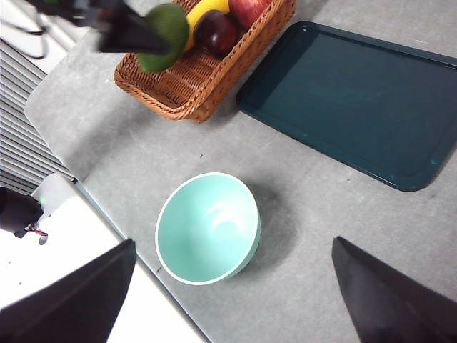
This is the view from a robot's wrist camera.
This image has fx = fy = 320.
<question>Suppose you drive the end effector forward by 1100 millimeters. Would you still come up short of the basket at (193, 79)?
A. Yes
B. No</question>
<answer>B</answer>
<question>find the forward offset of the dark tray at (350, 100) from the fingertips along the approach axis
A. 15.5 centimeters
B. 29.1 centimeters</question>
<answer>B</answer>
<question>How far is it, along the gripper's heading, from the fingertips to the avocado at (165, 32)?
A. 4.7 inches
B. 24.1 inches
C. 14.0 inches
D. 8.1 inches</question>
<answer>C</answer>
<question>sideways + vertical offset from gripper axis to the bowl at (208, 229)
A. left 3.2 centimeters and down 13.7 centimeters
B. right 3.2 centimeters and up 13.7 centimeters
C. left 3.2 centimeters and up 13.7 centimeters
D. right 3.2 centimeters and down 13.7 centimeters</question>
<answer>A</answer>
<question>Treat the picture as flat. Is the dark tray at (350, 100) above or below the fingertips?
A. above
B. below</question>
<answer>A</answer>
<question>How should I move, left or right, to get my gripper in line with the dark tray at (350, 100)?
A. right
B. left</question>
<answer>A</answer>
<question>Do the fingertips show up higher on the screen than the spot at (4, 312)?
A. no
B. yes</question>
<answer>B</answer>
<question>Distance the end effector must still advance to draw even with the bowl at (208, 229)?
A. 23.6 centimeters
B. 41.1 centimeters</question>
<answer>A</answer>
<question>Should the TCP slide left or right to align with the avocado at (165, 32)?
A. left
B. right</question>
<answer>A</answer>
